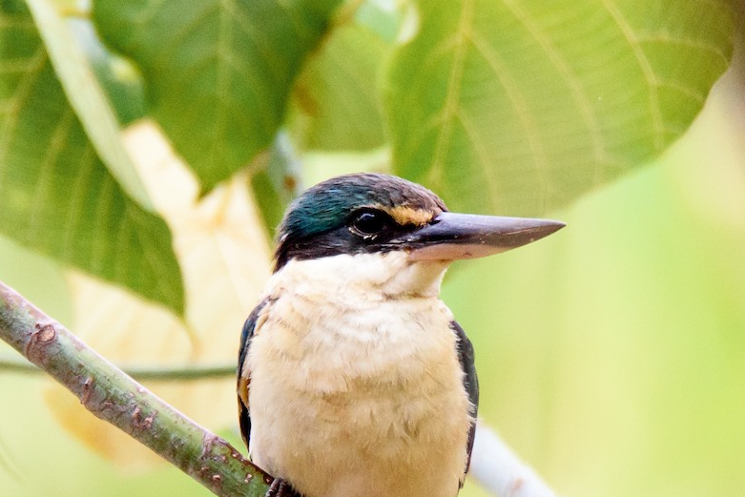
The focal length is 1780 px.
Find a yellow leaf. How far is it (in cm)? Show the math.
Pixel: (209, 300)
Edges: (123, 465), (237, 176)
Apparent span = √((237 - 123)² + (465 - 176)²) = 311 px
Actual span ≈ 10.4 cm
Distance = focal length · actual span / apparent span = 1780 · 10.4 / 311 = 59.5 cm
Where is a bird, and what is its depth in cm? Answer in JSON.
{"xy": [365, 383], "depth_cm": 51.9}
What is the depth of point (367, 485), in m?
0.518
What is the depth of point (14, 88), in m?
0.516
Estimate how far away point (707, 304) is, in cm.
68.9
